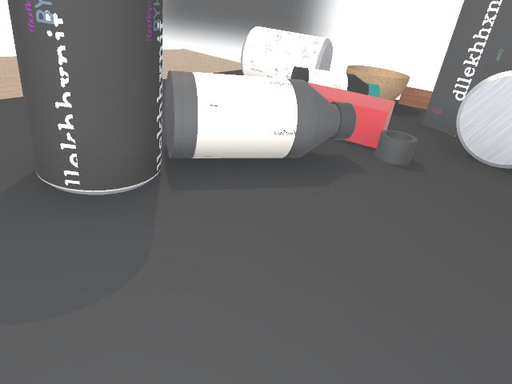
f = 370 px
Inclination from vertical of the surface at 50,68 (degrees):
0
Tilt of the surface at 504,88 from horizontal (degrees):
90
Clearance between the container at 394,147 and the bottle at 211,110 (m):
0.04
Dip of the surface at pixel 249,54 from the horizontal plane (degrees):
83
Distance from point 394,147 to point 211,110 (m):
0.16
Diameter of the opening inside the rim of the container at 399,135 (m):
0.02
